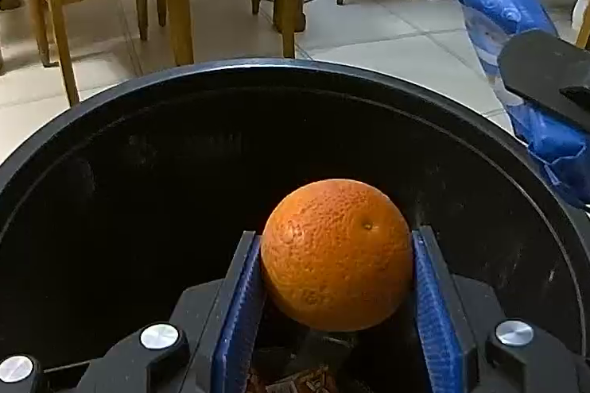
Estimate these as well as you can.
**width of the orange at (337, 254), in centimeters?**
3.6 cm

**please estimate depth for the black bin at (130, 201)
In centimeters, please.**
27.1 cm

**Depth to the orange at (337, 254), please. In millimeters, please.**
109 mm

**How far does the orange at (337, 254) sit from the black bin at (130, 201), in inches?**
8.0 in

